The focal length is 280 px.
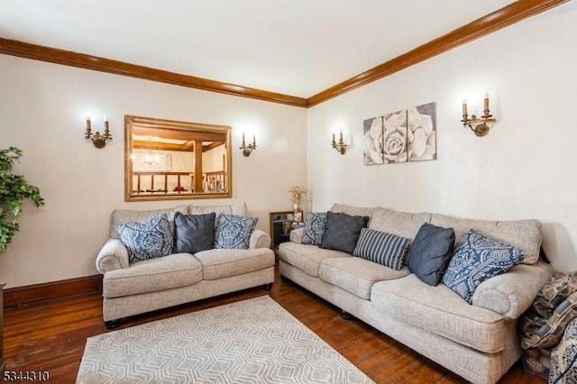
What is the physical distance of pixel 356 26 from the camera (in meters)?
2.57

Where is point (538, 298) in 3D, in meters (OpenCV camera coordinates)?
(1.61, 0.69, 1.82)

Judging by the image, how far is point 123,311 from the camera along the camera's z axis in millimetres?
2467

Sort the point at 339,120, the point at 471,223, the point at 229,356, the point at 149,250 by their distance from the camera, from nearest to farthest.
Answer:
the point at 229,356 → the point at 471,223 → the point at 149,250 → the point at 339,120

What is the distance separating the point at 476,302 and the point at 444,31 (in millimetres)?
2390

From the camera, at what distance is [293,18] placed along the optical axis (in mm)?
2426

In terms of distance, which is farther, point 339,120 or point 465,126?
point 339,120

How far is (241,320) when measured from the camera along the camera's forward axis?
2.58m

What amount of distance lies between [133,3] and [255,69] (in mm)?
1511

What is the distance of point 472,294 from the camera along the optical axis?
1851 mm

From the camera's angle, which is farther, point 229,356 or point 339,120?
point 339,120

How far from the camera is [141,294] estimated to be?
8.36 ft

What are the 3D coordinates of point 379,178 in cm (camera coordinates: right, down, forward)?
(113, -17, 354)

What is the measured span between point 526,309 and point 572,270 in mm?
706

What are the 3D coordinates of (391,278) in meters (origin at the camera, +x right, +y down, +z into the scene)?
(0.87, 0.73, 2.38)

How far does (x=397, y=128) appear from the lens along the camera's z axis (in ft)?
10.7

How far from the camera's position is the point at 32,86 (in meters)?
2.94

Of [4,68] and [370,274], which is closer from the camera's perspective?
[370,274]

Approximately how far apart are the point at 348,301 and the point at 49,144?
3458 millimetres

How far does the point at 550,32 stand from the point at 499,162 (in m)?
1.02

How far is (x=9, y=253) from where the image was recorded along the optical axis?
9.43ft

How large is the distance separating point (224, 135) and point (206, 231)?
145 centimetres

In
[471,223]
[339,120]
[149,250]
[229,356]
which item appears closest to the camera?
[229,356]
